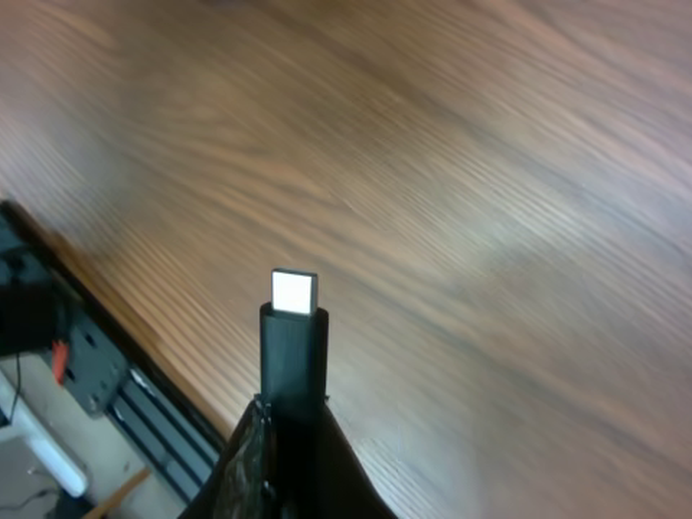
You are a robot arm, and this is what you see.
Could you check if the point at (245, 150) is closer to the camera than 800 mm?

yes

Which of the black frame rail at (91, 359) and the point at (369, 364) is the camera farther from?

the black frame rail at (91, 359)

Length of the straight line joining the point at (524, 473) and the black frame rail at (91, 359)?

It comes to 33 cm.

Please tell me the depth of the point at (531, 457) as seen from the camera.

Close to 29 cm.

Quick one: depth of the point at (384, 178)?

Estimated at 32 cm.

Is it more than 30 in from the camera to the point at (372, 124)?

no

